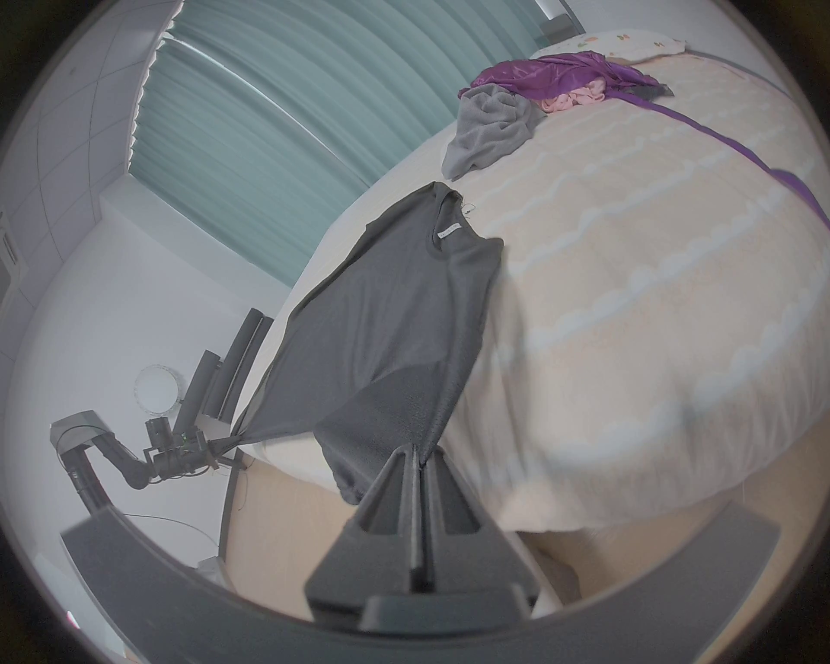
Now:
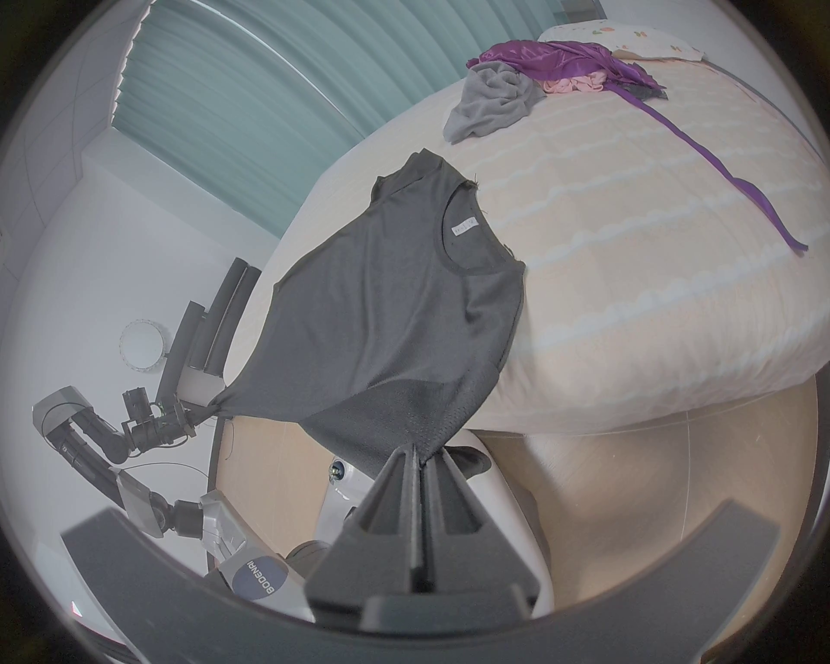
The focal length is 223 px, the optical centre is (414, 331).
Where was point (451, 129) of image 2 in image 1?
[450, 164]
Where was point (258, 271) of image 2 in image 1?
[272, 320]
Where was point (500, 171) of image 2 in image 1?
[512, 201]
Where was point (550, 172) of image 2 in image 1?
[575, 194]
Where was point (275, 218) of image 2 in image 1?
[287, 270]
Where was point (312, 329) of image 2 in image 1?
[306, 402]
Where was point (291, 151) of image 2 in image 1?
[300, 204]
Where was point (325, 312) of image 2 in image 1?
[319, 383]
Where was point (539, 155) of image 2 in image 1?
[555, 177]
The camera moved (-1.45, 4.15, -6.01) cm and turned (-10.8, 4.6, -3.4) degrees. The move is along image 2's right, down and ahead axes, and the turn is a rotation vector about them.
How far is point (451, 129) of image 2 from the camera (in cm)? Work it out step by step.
Same point in image 1: (450, 164)
Lens distortion: too large to triangulate
Depth by eye ≈ 35.3 cm
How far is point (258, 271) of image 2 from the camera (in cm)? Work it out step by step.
Same point in image 1: (272, 320)
Lens distortion: too large to triangulate
Depth by eye ≈ 210.4 cm
